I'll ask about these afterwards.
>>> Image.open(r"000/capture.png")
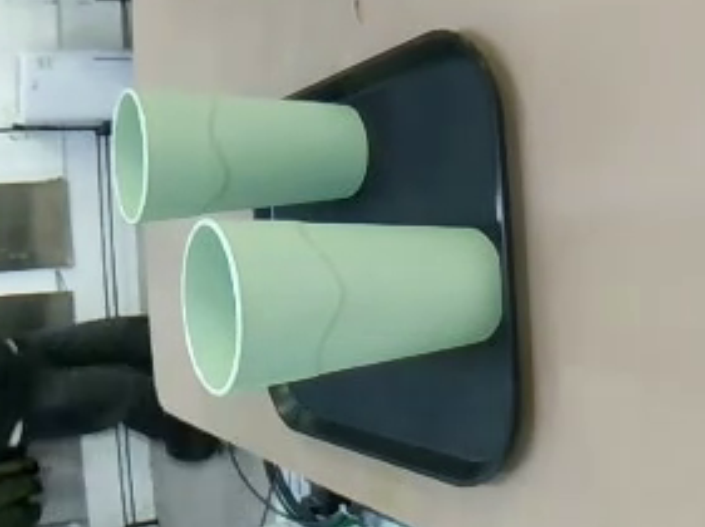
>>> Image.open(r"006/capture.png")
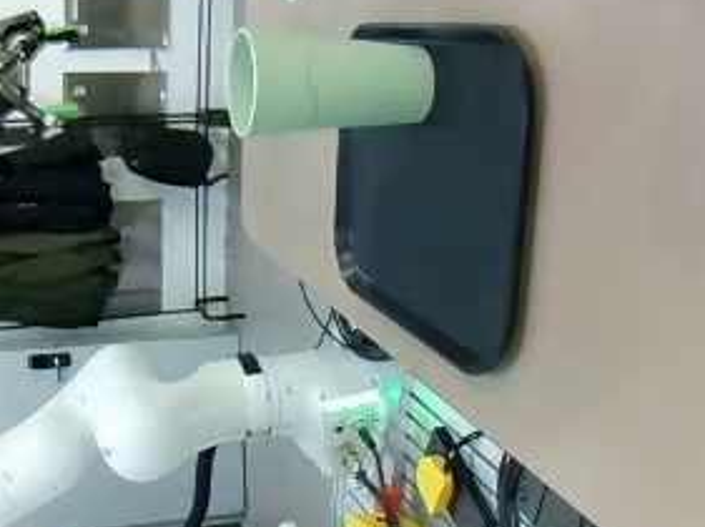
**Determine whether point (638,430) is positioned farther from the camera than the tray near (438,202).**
no

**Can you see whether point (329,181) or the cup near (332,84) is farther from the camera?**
point (329,181)

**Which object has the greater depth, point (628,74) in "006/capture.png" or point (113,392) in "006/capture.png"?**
point (113,392) in "006/capture.png"

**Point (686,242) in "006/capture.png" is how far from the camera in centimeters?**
48.2

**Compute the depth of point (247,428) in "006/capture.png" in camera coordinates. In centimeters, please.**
116.4

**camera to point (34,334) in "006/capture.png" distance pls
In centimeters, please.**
430.3

